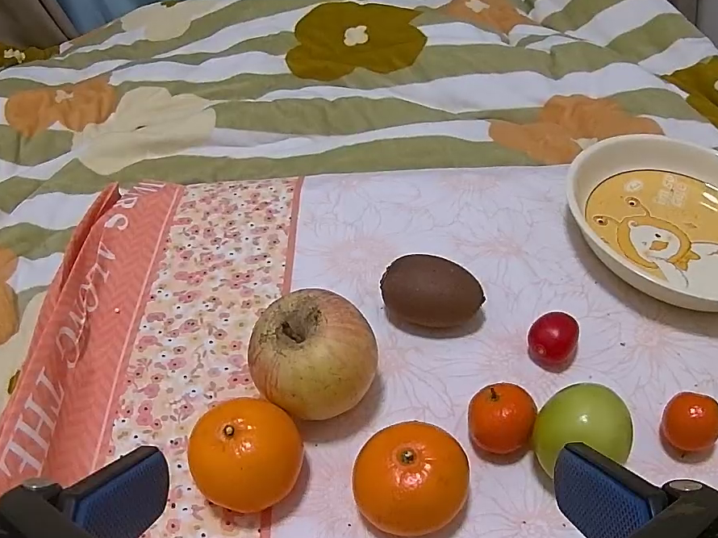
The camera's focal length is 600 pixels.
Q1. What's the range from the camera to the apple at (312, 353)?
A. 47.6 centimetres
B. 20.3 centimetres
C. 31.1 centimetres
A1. C.

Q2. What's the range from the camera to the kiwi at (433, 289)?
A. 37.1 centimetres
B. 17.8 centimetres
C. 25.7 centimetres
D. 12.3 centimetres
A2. A.

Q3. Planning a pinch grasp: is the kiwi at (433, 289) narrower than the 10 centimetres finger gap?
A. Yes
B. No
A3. A.

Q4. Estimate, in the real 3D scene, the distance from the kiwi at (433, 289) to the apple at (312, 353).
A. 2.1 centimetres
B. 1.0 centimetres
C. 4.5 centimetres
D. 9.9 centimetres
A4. D.

